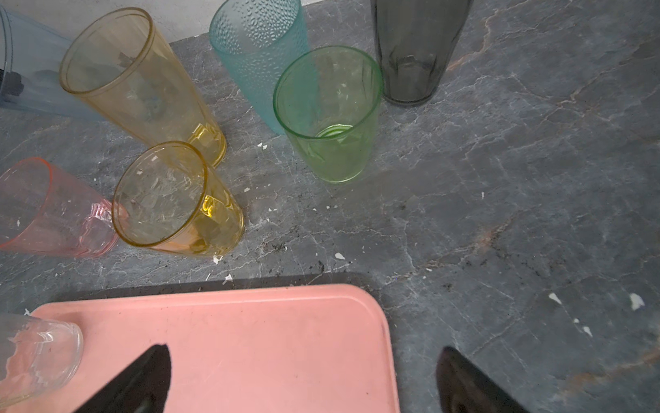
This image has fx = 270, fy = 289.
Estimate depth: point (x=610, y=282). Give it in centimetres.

22.1 cm.

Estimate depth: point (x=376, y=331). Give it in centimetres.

22.5 cm.

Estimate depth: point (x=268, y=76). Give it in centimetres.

22.0 cm.

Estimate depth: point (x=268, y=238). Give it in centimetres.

26.9 cm.

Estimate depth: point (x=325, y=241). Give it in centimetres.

26.0 cm.

